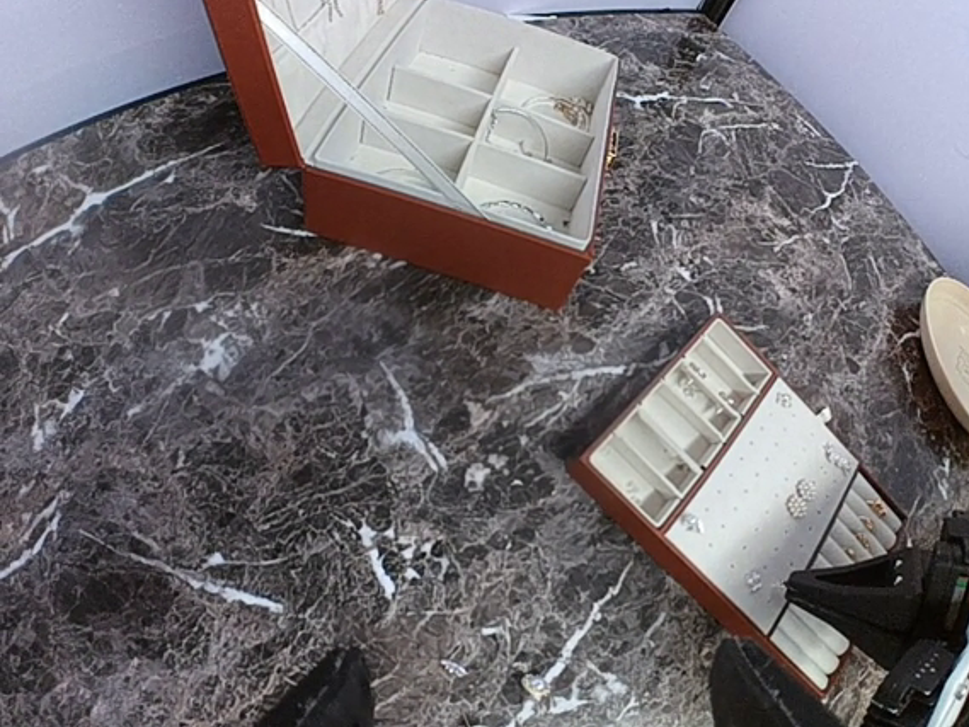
The side offset from the fingertips to the jewelry tray at x=717, y=470 works out to 11cm to the right.
The forward offset of the jewelry tray at x=717, y=470 from the gripper's fingertips along the gripper's axis is 21cm.
